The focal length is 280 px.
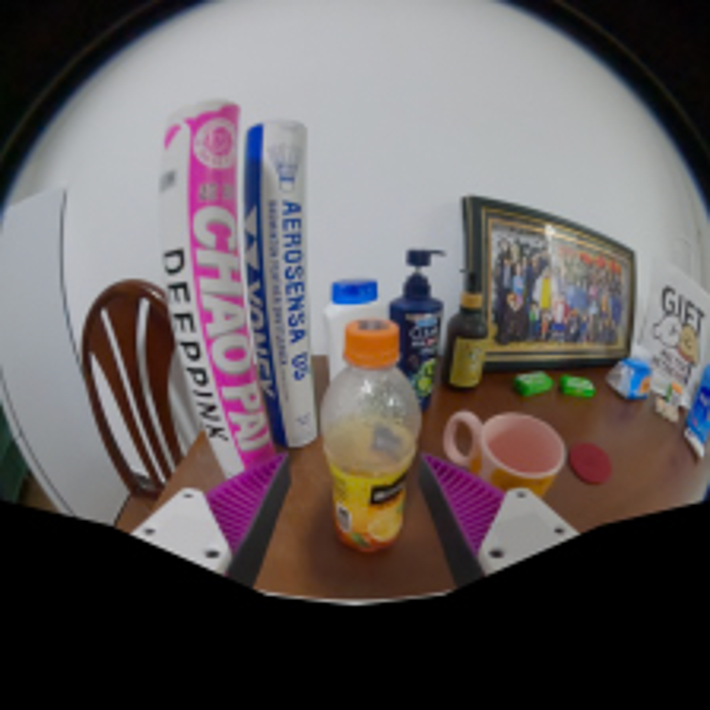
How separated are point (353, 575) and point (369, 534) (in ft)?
0.179

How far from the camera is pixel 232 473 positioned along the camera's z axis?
0.255 meters

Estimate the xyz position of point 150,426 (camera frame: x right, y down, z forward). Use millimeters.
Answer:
(-490, 173, 503)

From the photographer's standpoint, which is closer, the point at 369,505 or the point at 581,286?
the point at 369,505

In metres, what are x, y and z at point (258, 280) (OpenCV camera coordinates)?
(-0.100, -0.074, 0.262)

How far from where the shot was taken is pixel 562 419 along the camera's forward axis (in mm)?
371

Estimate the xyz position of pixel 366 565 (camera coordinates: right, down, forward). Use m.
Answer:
(0.009, 0.200, 0.203)

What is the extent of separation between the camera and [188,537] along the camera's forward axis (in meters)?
0.061

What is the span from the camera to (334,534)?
0.237 meters

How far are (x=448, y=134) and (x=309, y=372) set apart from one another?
554mm

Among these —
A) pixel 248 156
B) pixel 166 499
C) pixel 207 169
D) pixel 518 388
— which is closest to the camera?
pixel 207 169

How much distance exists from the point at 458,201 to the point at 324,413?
0.523 metres

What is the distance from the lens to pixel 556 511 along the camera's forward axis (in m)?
0.220

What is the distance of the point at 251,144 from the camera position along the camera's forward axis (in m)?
0.203

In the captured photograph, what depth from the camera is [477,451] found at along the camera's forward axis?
0.232m

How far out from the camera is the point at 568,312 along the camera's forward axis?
1.630 ft

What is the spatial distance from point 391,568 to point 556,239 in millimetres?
676

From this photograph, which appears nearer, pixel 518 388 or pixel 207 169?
pixel 207 169

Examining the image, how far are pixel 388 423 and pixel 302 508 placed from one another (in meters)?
0.187

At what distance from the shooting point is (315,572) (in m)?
0.195

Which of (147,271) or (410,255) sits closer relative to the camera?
(410,255)

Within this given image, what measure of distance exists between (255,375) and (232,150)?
0.638 feet

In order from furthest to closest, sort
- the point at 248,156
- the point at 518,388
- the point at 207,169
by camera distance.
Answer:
the point at 518,388 > the point at 248,156 > the point at 207,169
